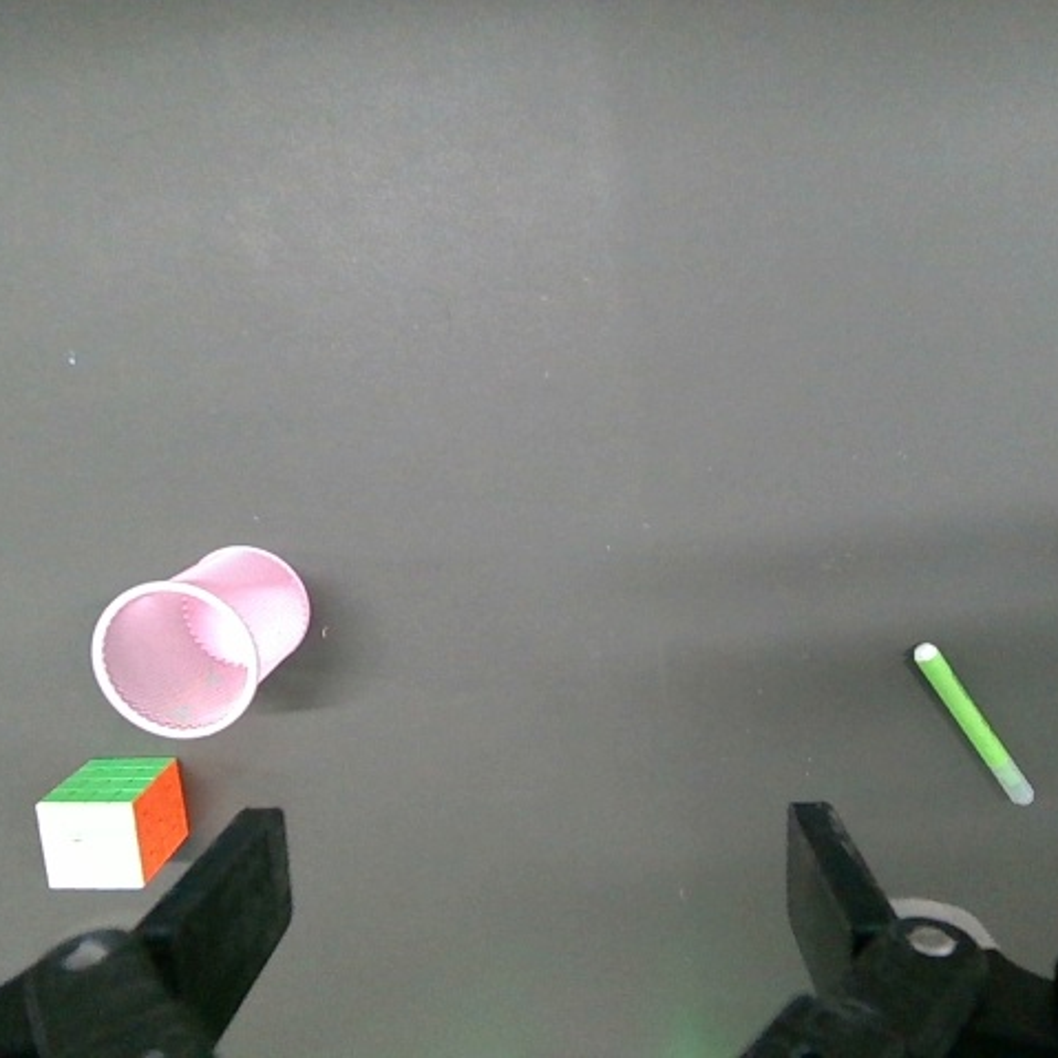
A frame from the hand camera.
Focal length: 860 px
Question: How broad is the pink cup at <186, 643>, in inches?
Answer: approx. 3.3 inches

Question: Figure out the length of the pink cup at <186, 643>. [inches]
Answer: approx. 4.9 inches

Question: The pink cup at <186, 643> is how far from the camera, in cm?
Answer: approx. 53.9 centimetres

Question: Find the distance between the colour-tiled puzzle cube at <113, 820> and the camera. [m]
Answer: approx. 0.524 metres

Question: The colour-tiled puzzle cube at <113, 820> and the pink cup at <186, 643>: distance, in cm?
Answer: approx. 11.5 centimetres

